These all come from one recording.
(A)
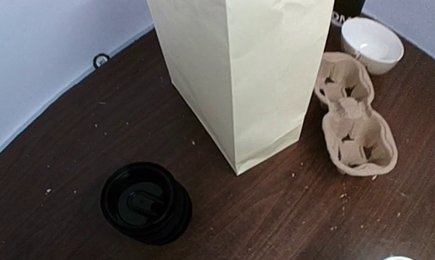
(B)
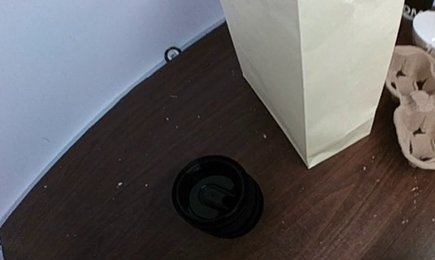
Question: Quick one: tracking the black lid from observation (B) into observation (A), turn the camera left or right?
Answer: left

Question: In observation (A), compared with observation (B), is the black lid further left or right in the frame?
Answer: left

